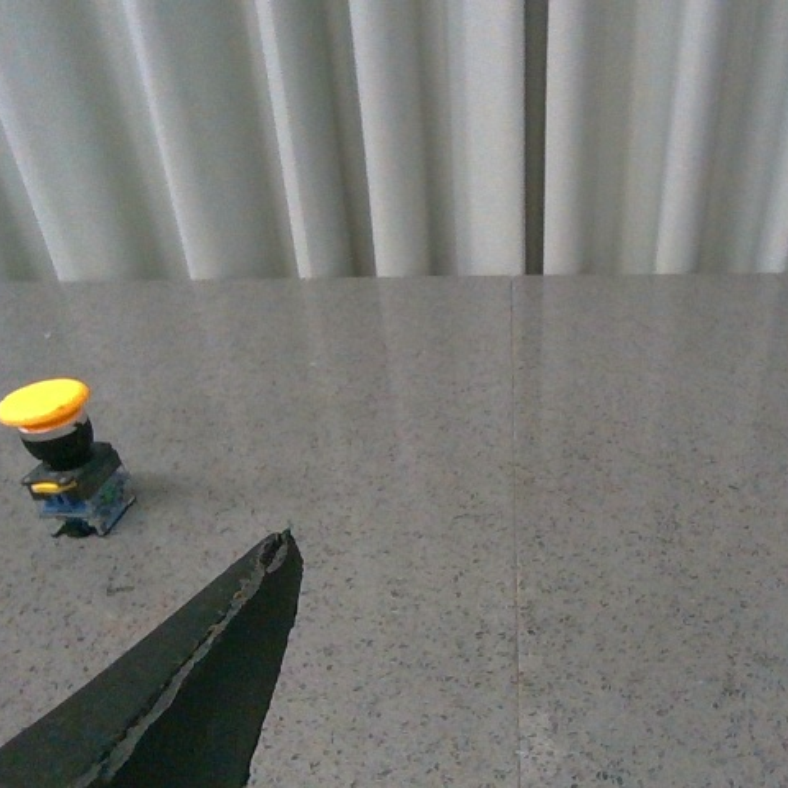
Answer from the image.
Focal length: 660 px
<question>In order to align with the yellow cap at (48,403), should the arm translate left or right?
1: right 2: left</question>
<answer>2</answer>
<question>Advance the TCP 11 centimeters along its approach direction: would it remain short of the yellow cap at (48,403)?
1: No 2: Yes</question>
<answer>2</answer>
